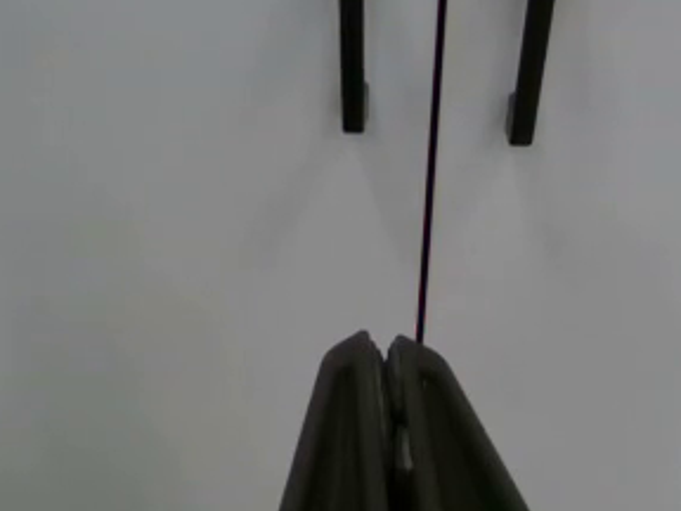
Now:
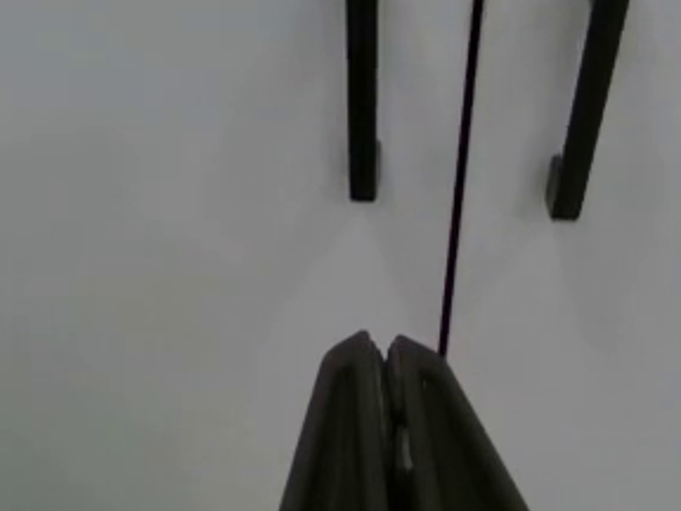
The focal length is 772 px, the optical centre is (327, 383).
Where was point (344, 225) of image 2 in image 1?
[335, 163]
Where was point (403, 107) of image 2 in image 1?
[384, 51]
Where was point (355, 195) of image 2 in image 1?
[347, 127]
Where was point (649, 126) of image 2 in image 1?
[589, 64]
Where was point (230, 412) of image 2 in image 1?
[237, 345]
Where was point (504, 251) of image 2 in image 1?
[474, 182]
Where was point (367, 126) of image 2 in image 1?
[355, 62]
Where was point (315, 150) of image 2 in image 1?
[312, 91]
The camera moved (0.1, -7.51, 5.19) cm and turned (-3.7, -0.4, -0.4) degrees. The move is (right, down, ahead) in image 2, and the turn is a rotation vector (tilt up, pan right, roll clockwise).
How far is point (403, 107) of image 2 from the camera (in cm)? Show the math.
In image 1: (384, 51)
Lens distortion: small
Corrected for the turn = (384, 51) rotated by (3.7, 0.4, 0.4) degrees = (394, -10)
Parallax in y = -10 - 107 = -117 px
Pixels from centre = -10 - 383 = -393 px
Depth = (focal length * move down - pixels from centre * move ahead) / parallax = (772 * (-7.51) - (-393) * 5.19) / (-117) = (-5797.72 - (-2039.67)) / (-117) = -3758.05 / (-117) = 32.1 cm
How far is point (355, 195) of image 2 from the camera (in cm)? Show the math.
In image 1: (347, 127)
Lens distortion: small
Corrected for the turn = (347, 127) rotated by (3.7, 0.4, 0.4) degrees = (355, 70)
Parallax in y = 70 - 195 = -125 px
Pixels from centre = 70 - 383 = -313 px
Depth = (focal length * move down - pixels from centre * move ahead) / parallax = (772 * (-7.51) - (-313) * 5.19) / (-125) = (-5797.72 - (-1624.47)) / (-125) = -4173.25 / (-125) = 33.4 cm
